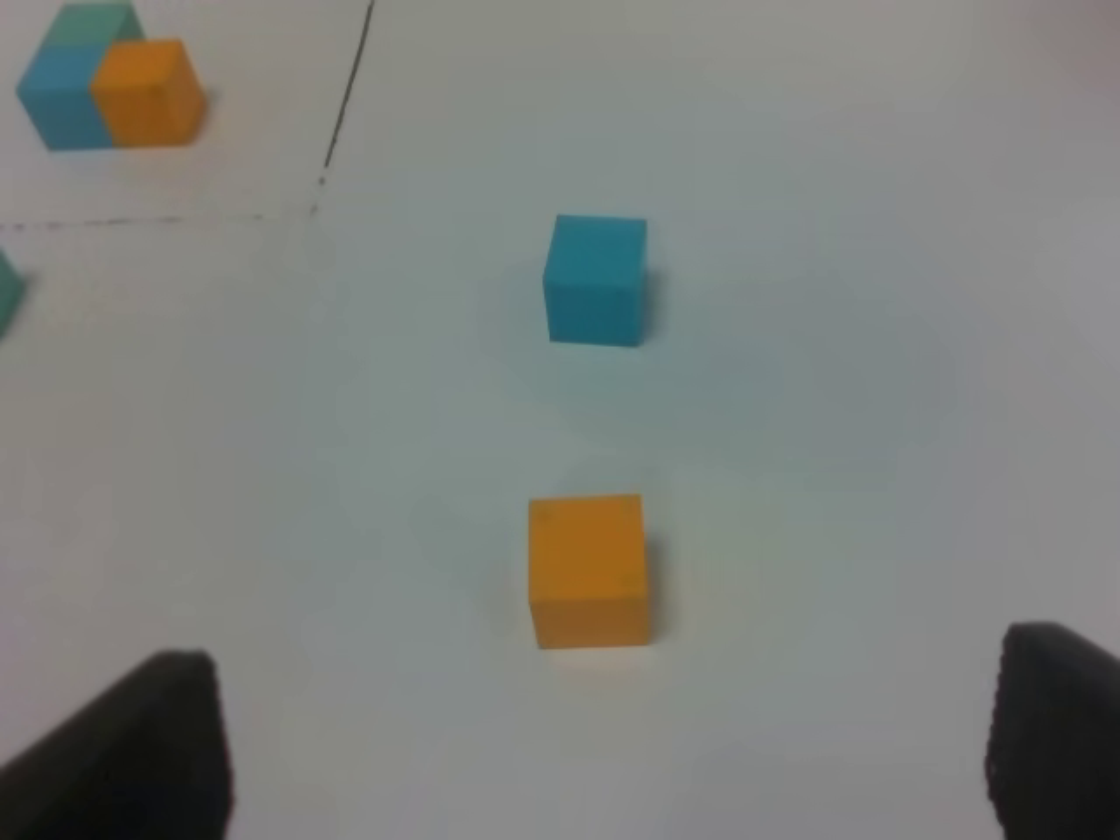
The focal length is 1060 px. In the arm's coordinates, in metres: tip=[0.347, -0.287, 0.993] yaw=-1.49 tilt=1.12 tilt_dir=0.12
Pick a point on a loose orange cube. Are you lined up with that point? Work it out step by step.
Loose orange cube: at (590, 567)
Where the gripper would land if lowered vertically: below the picture
Gap right in the picture ~ 0.000 m
Gap up in the picture ~ 0.145 m
Picture right, in the arm's axes = (cos(yaw), sin(yaw)) = (cos(-1.49), sin(-1.49)) = (0.081, -0.997)
Picture up, in the arm's axes = (-sin(yaw), cos(yaw)) = (0.997, 0.081)
Move = gap right * picture right + gap up * picture up = 0.000 * (0.081, -0.997) + 0.145 * (0.997, 0.081) = (0.145, 0.012) m
Target = tip + move = (0.347, -0.287) + (0.145, 0.012) = (0.492, -0.275) m
Distance to move = sqrt(0.145**2 + 0.012**2) = 0.145 m
Lined up (within 0.02 m)? 0.145 >= 0.02, so no
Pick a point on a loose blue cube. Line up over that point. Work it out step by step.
Loose blue cube: at (595, 279)
Where the gripper would land if lowered vertically: below the picture
Gap right in the picture ~ 0.007 m
Gap up in the picture ~ 0.282 m
Picture right, in the arm's axes = (cos(yaw), sin(yaw)) = (cos(-1.49), sin(-1.49)) = (0.081, -0.997)
Picture up, in the arm's axes = (-sin(yaw), cos(yaw)) = (0.997, 0.081)
Move = gap right * picture right + gap up * picture up = 0.007 * (0.081, -0.997) + 0.282 * (0.997, 0.081) = (0.282, 0.016) m
Target = tip + move = (0.347, -0.287) + (0.282, 0.016) = (0.629, -0.271) m
Distance to move = sqrt(0.282**2 + 0.016**2) = 0.282 m
Lined up to begin with (within 0.02 m)? 0.282 >= 0.02, so no
